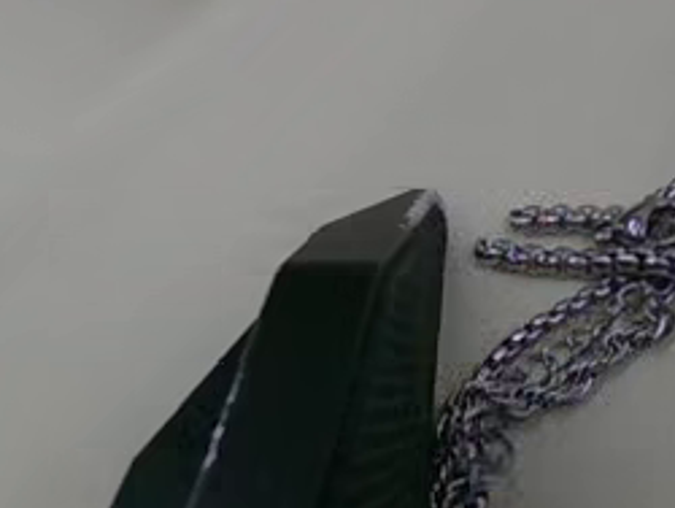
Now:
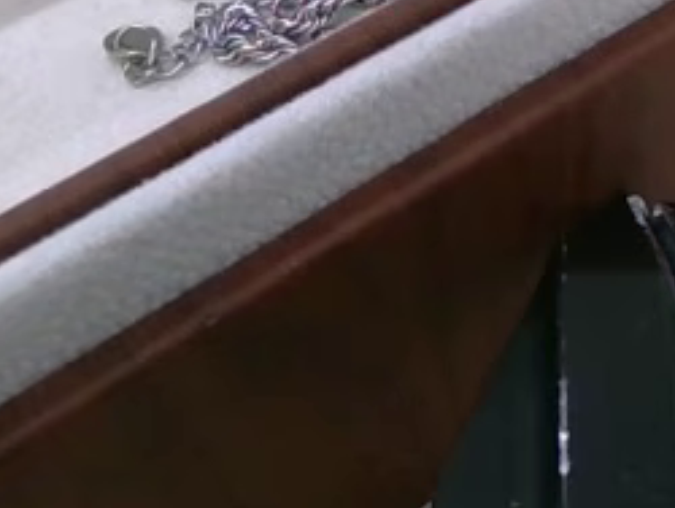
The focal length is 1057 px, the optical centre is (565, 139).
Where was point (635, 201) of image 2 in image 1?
on the gripper
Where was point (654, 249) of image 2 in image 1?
on the gripper
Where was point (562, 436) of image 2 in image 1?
on the gripper
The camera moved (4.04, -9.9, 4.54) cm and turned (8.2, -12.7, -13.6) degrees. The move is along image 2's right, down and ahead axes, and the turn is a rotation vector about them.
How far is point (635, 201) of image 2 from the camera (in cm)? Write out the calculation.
Same point in image 1: it moves with the camera, so can't triangulate
Depth by eye ≈ 9.9 cm
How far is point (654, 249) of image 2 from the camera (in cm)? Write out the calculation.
Same point in image 1: it moves with the camera, so can't triangulate
Depth by eye ≈ 8.5 cm
